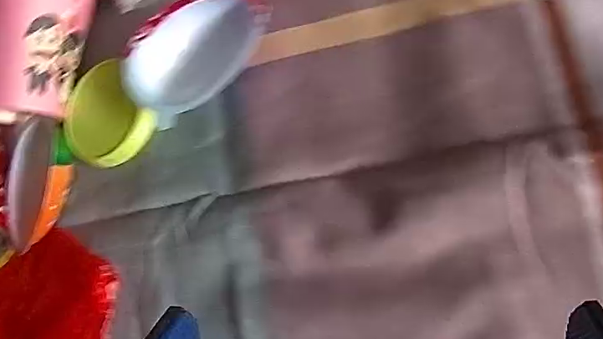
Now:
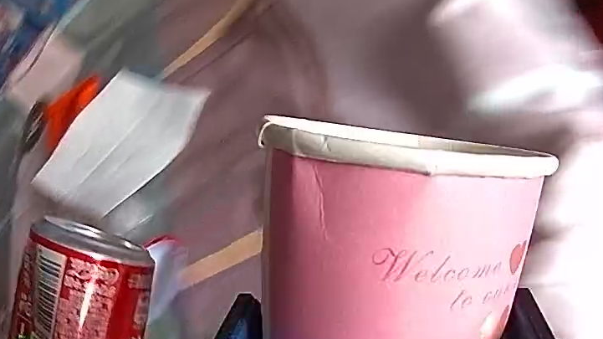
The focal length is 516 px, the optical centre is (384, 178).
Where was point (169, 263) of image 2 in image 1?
[236, 24]
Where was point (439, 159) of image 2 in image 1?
moved
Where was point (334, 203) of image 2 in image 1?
moved
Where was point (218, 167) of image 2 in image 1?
out of view
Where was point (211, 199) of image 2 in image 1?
out of view
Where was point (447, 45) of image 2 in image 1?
out of view
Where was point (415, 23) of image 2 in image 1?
out of view
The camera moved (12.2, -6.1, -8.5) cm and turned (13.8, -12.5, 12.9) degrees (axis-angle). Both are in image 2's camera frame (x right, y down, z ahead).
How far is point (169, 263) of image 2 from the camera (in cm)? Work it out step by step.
Same point in image 1: (236, 24)
Lens distortion: too large to triangulate
Estimated depth: about 33.0 cm
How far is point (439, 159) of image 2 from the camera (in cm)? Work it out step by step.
Same point in image 1: it moved, so can't triangulate
Estimated depth: about 8.2 cm
